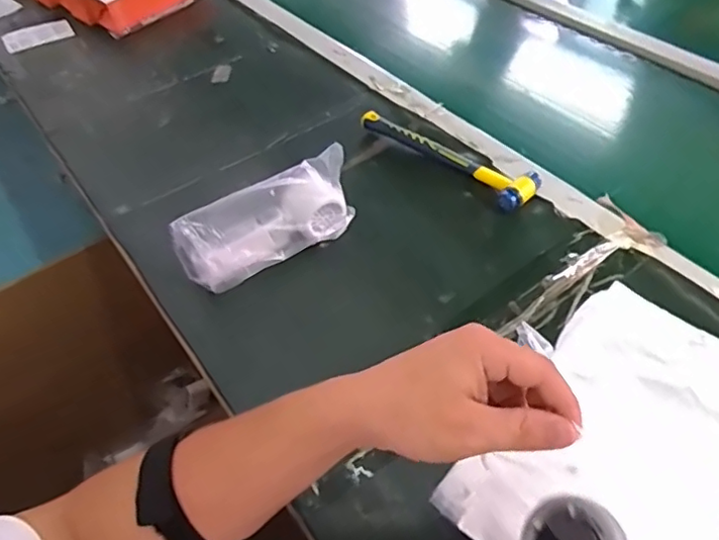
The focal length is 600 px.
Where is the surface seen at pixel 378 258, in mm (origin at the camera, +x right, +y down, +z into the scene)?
(21, -13, 664)

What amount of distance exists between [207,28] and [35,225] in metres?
1.216

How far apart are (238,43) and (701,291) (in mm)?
750

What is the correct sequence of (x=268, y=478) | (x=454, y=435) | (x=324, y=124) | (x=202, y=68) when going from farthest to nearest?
(x=202, y=68) > (x=324, y=124) > (x=268, y=478) > (x=454, y=435)

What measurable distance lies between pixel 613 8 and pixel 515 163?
3.031 feet

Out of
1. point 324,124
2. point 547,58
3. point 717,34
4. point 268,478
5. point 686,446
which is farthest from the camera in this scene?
point 547,58

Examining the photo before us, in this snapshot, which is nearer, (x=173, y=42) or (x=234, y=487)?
(x=234, y=487)

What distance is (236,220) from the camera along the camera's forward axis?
1.963 feet

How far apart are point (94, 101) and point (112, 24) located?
0.218m

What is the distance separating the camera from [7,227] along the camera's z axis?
1937 mm

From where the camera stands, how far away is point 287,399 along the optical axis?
0.353 m

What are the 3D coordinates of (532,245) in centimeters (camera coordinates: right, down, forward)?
(18.1, -2.6, 62.2)

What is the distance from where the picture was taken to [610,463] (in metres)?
0.423

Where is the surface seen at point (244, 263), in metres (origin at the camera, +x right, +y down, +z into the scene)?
(-0.112, -0.006, 0.592)

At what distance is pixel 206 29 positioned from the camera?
101.6 cm

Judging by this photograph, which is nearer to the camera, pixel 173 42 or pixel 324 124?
pixel 324 124

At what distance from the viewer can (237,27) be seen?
0.993 m

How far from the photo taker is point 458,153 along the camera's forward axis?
2.338 feet

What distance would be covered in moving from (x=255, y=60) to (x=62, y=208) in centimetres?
124.5

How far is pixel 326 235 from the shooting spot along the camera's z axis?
2.129 ft

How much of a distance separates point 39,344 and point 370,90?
1.998ft

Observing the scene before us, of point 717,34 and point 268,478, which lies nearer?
point 268,478

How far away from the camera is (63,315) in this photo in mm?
897
